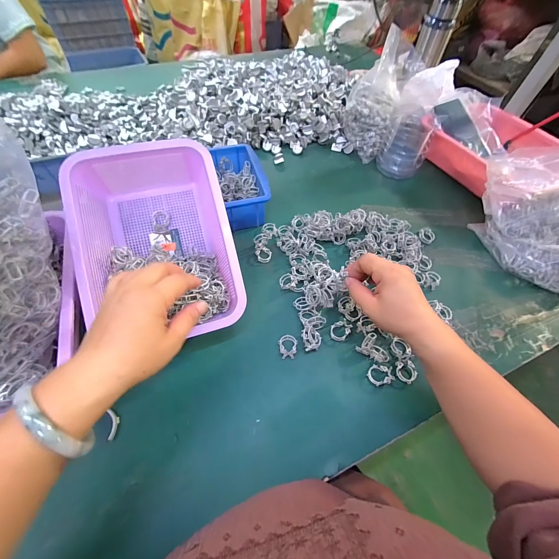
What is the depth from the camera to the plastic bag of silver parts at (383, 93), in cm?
60.9
